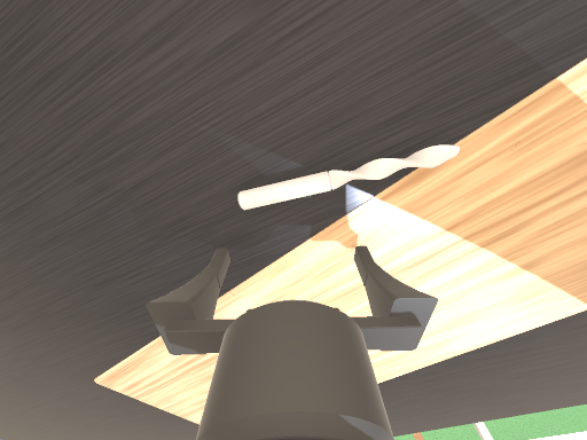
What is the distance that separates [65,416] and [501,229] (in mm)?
555

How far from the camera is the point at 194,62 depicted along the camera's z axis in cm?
10.9

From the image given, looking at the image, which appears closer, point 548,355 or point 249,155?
point 249,155

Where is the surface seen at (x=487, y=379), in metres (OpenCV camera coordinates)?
(0.225, 0.185, 0.259)

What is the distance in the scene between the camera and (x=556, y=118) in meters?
0.12

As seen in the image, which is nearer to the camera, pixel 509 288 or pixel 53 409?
pixel 509 288

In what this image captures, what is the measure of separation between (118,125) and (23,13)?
0.05 metres

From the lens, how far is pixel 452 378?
0.846 feet

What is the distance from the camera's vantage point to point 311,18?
0.330 feet

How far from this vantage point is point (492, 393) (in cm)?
27.6

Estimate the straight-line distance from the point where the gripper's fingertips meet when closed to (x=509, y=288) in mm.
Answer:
184

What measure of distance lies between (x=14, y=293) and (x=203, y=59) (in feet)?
0.83

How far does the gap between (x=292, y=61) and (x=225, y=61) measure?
0.03m

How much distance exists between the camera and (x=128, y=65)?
11.0 centimetres

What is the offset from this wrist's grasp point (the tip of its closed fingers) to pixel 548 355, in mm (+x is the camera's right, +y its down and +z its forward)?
(268, 119, 80)

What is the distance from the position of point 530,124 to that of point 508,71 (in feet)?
0.11

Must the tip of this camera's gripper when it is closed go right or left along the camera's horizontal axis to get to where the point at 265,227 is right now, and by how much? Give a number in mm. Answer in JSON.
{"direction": "left", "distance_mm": 19}

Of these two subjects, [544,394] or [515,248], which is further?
[544,394]

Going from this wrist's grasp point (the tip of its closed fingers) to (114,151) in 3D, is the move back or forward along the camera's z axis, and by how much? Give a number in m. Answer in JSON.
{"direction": "back", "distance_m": 0.024}

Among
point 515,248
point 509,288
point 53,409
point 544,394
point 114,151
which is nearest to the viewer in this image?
point 114,151

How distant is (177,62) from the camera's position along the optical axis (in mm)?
109

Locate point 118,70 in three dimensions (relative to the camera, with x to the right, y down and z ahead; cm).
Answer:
(-8.6, -7.4, 11.1)

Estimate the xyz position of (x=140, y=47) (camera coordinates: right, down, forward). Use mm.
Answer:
(-72, -82, 106)

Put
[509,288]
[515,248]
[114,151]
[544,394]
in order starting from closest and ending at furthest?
[114,151] → [515,248] → [509,288] → [544,394]

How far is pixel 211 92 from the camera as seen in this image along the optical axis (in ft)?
0.38

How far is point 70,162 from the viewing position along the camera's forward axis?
133 mm

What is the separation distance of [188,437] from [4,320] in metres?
0.30
